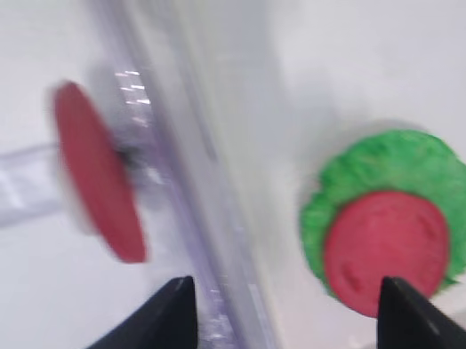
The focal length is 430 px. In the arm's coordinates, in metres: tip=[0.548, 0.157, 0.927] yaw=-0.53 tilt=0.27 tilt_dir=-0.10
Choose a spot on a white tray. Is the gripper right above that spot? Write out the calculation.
White tray: at (303, 75)
Spot straight below the gripper: (224, 181)
Gap right in the image ≈ 0.048 m
Gap up in the image ≈ 0.059 m
Image right, in the arm's axes = (cos(yaw), sin(yaw)) = (cos(-0.53), sin(-0.53)) = (0.863, -0.506)
Image up, in the arm's axes = (-sin(yaw), cos(yaw)) = (0.506, 0.863)
Move = gap right × image right + gap up × image up = 0.048 × (0.863, -0.506) + 0.059 × (0.506, 0.863) = (0.071, 0.027) m
Target = tip + move = (0.548, 0.157) + (0.071, 0.027) = (0.619, 0.184) m
Distance to move = √(0.071² + 0.027²) = 0.076 m
Lined up (within 0.02 m)? 0.076 ≥ 0.02, so no
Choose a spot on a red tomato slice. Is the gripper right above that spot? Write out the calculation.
Red tomato slice: at (389, 233)
Spot straight below the gripper: (224, 181)
Gap right in the image ≈ 0.097 m
Gap up in the image ≈ -0.033 m
Image right, in the arm's axes = (cos(yaw), sin(yaw)) = (cos(-0.53), sin(-0.53)) = (0.863, -0.506)
Image up, in the arm's axes = (-sin(yaw), cos(yaw)) = (0.506, 0.863)
Move = gap right × image right + gap up × image up = 0.097 × (0.863, -0.506) + (-0.033) × (0.506, 0.863) = (0.067, -0.078) m
Target = tip + move = (0.548, 0.157) + (0.067, -0.078) = (0.615, 0.079) m
Distance to move = √(0.067² + (-0.078)²) = 0.103 m
Lined up (within 0.02 m)? 0.103 ≥ 0.02, so no
